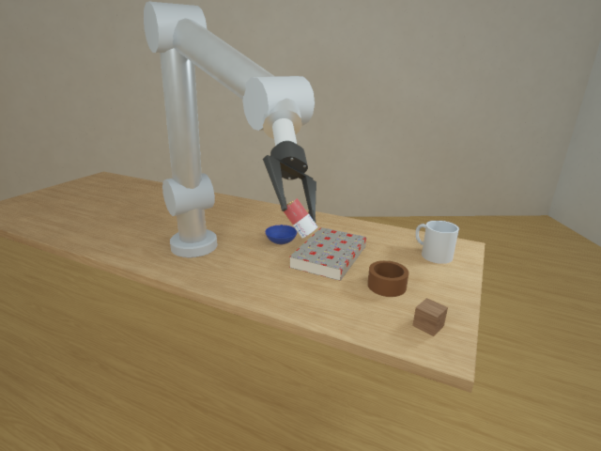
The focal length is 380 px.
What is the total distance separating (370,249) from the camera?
118.0 centimetres

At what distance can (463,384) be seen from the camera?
0.715 meters

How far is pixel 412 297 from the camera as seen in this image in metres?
0.947

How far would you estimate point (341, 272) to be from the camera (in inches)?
39.40

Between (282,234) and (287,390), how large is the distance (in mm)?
870

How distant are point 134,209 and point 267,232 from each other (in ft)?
1.899

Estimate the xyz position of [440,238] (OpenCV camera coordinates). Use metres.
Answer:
(0.396, 0.036, 1.074)

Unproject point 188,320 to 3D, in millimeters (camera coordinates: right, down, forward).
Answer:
(-641, 545, 2177)

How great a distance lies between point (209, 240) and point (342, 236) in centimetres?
40.4

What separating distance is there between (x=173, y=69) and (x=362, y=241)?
69.0cm

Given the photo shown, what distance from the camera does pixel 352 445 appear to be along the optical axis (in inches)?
58.75

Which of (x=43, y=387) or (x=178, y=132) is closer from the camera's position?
(x=178, y=132)

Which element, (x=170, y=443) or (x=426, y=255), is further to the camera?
(x=170, y=443)

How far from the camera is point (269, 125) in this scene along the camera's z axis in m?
0.771

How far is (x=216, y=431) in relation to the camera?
1.540 m

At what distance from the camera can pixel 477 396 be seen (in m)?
1.716

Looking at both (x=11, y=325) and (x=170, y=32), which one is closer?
(x=170, y=32)
